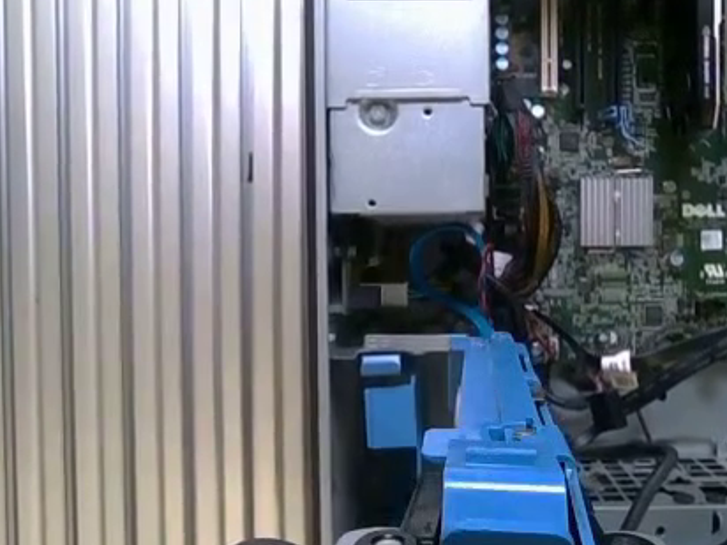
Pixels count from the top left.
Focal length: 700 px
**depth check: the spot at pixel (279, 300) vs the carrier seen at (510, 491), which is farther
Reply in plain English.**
The spot at pixel (279, 300) is the farther one.

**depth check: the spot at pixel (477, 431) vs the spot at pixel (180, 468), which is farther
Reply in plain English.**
The spot at pixel (180, 468) is the farther one.

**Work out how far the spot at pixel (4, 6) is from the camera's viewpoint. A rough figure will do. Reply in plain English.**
That's 48 centimeters.

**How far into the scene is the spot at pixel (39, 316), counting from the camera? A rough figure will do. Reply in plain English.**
The camera is 48 centimeters from the spot at pixel (39, 316).

